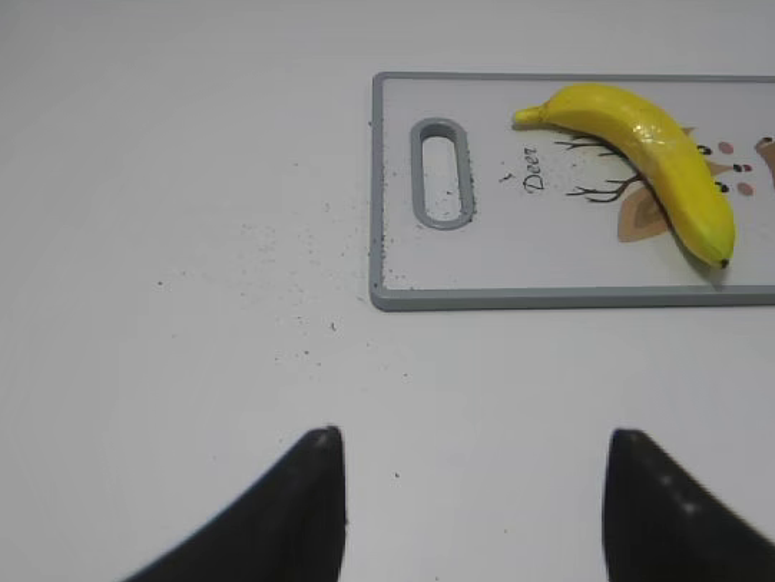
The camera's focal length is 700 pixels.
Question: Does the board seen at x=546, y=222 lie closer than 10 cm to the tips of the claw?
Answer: no

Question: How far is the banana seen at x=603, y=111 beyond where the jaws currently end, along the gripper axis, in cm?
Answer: 40.0

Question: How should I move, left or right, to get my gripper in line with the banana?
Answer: right

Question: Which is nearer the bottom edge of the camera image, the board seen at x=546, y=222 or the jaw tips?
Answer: the jaw tips

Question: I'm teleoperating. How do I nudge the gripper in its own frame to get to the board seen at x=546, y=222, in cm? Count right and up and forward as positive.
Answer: (5.1, -4.3, 34.3)

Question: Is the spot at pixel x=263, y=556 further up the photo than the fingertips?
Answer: no

